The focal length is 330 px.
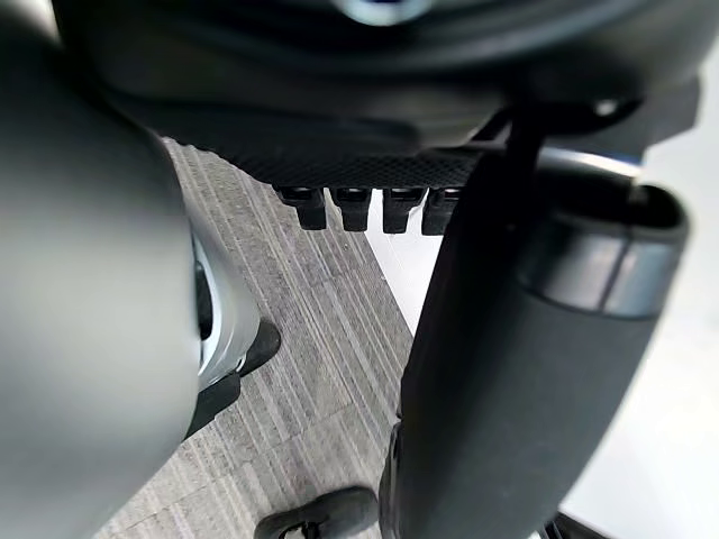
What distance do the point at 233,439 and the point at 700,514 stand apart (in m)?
0.546

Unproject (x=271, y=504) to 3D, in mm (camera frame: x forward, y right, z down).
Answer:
(520, -163, 340)

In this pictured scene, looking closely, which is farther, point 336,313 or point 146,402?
point 336,313

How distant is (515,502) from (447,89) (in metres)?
0.067

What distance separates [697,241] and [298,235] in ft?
1.714

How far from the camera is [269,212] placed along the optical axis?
0.587 metres

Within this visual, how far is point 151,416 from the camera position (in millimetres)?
81

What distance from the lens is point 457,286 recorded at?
0.051 m

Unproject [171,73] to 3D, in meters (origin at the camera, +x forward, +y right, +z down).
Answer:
(0.045, -0.028, -0.029)

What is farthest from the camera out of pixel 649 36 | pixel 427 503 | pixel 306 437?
pixel 306 437

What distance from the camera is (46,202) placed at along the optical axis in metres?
0.054

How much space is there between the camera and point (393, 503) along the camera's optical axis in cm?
7.6

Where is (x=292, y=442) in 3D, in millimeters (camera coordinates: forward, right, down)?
(541, -135, 254)

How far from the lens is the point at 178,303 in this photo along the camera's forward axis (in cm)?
8.7

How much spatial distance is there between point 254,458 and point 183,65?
58.9 cm

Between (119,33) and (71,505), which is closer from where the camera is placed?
(119,33)

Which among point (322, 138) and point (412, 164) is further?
point (412, 164)

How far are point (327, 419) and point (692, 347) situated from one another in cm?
48.6

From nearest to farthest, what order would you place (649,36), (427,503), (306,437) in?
(649,36), (427,503), (306,437)

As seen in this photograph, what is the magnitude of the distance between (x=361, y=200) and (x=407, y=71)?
0.078 meters

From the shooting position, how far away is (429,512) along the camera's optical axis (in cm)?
6.4

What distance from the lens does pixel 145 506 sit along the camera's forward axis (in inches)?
18.92

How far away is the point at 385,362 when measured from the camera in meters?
0.600
